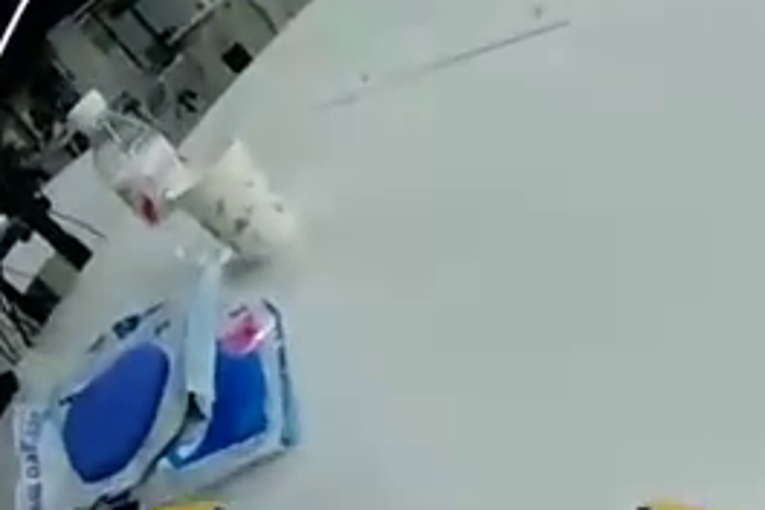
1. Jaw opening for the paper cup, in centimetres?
5.4
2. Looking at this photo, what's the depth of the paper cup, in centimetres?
40.9
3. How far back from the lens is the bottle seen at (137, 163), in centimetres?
42.8
